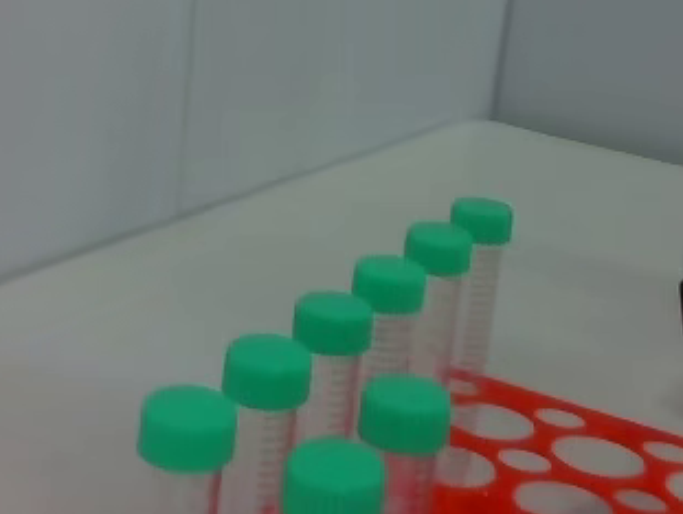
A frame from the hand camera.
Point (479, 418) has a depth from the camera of 46 centimetres.
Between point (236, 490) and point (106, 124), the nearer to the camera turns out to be point (236, 490).
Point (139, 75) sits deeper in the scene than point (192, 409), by 38 centimetres.
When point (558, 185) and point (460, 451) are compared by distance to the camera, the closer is point (460, 451).
